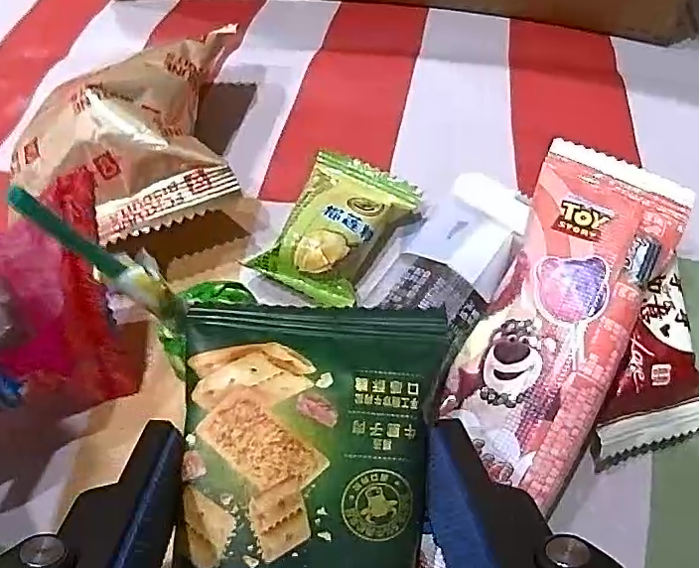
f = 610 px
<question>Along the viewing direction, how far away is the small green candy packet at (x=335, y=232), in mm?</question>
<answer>It's about 149 millimetres away.</answer>
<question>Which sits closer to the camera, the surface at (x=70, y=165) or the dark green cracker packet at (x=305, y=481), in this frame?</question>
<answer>Pretty sure it's the dark green cracker packet at (x=305, y=481).</answer>
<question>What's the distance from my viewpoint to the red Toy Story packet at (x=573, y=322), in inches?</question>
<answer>About 4.9 inches.</answer>
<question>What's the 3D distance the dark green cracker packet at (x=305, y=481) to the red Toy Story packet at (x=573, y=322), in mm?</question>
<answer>64 millimetres or so.</answer>
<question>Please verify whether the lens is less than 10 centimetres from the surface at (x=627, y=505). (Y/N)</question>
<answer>N</answer>
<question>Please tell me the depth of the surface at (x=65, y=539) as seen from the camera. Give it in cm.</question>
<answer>7.9 centimetres or so.</answer>
